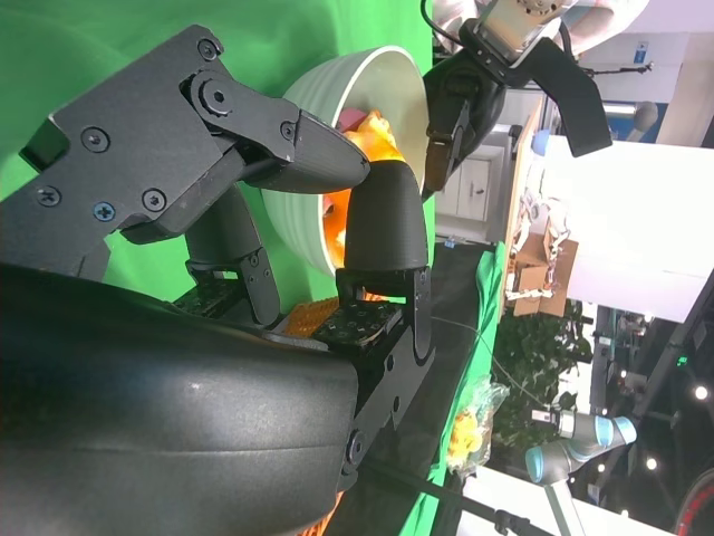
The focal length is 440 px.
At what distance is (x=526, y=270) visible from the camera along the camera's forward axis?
2235 mm

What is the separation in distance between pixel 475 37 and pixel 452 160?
0.366ft

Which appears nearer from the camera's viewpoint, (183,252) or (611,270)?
(183,252)

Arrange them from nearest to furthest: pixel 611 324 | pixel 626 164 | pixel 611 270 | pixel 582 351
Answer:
1. pixel 626 164
2. pixel 611 270
3. pixel 582 351
4. pixel 611 324

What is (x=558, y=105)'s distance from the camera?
361 millimetres

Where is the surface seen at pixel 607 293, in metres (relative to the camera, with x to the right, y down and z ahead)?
(1.439, 0.154, 2.529)

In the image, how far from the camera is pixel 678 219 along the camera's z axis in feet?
6.995

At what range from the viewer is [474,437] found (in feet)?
3.505

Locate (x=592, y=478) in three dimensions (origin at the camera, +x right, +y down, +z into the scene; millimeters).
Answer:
(2750, 2523, 5118)

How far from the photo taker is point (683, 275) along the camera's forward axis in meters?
2.292

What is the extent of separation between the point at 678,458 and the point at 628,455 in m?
0.610

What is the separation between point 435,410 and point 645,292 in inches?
79.80

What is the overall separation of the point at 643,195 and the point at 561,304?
0.688 m

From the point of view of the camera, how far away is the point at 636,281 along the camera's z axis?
7.920ft

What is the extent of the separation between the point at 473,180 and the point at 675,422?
4.400 meters

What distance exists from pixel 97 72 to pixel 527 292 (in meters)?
2.339

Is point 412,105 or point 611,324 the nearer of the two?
point 412,105

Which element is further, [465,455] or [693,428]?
[693,428]

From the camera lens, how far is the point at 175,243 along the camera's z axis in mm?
303

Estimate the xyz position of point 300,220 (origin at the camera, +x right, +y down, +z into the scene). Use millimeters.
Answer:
(-45, -34, 317)

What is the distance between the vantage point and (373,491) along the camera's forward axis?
2.953 feet

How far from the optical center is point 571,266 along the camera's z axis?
2.359 metres

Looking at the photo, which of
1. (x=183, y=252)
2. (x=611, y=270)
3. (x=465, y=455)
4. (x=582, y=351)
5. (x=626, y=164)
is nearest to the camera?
(x=183, y=252)
